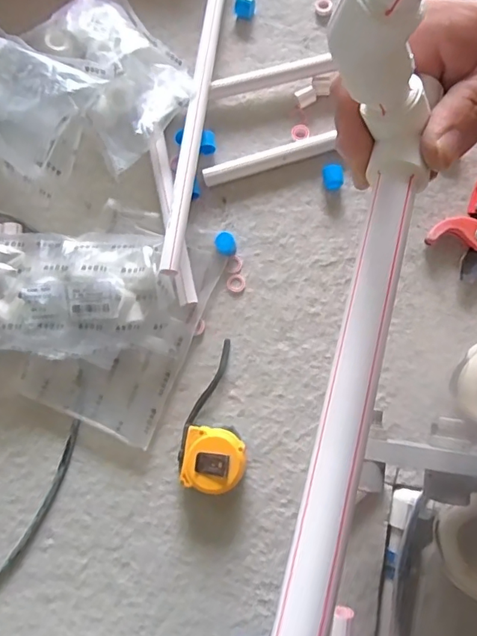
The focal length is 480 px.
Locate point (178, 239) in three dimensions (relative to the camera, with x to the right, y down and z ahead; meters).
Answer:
(-0.060, -0.083, 0.506)

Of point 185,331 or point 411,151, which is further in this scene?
point 185,331

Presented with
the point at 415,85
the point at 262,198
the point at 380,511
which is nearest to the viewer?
the point at 415,85

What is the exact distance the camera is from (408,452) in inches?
16.32

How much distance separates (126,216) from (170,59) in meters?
0.200

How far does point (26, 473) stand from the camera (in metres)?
0.554

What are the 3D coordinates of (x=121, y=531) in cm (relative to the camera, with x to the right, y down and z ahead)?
(-12.2, 22.5, 53.8)

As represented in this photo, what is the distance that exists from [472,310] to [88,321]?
0.426 metres

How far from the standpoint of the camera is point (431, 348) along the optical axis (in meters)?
0.526

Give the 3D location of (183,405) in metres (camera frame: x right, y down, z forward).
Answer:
(-0.058, 0.096, 0.546)

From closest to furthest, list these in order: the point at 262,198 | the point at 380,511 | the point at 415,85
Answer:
the point at 415,85
the point at 380,511
the point at 262,198

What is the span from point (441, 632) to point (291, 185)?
0.508 meters

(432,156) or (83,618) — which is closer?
(432,156)

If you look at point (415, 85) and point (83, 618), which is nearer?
point (415, 85)

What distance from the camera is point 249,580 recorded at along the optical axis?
519mm

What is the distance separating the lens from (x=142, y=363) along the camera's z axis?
1.792ft

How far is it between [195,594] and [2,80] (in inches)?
23.09

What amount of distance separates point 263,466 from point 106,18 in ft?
1.784

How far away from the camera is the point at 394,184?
8.23 inches

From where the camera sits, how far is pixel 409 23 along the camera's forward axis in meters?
0.160

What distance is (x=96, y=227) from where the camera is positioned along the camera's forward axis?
574mm

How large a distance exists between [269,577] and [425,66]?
1.625 ft

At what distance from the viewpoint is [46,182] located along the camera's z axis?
55.8 cm
